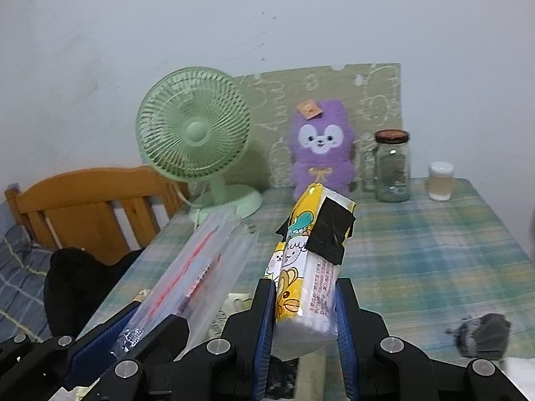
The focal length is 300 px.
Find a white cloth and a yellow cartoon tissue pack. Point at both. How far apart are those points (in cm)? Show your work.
White cloth: pixel (533, 380), depth ≈ 19.8 cm
Yellow cartoon tissue pack: pixel (304, 267), depth ≈ 11.1 cm
Gap across the image ≈ 26.9 cm
Depth gap = 19.8 − 11.1 = 8.7 cm
Total distance = √(gap across the image² + depth gap²) = √(26.9² + 8.7²) = 28.3 cm
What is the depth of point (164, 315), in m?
0.126
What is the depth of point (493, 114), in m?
0.606
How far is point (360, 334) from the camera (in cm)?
8.4
